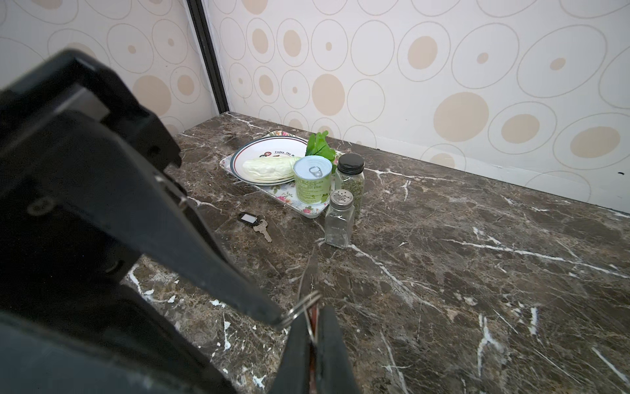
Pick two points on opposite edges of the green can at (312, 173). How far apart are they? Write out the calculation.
Real size ≈ 9.1 cm
Edges: (312, 155), (312, 204)
Size in the image = 204 - 155 = 49 px
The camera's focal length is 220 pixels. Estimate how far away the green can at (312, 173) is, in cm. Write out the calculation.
Distance from the camera = focal length × real size / size in the image = 220 × 9.1 / 49 = 40.9 cm
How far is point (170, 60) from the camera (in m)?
0.668
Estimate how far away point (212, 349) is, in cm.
26.2
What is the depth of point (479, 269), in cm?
33.1
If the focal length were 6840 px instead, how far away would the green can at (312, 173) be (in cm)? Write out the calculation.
Distance from the camera = focal length × real size / size in the image = 6840 × 9.1 / 49 = 1270.3 cm
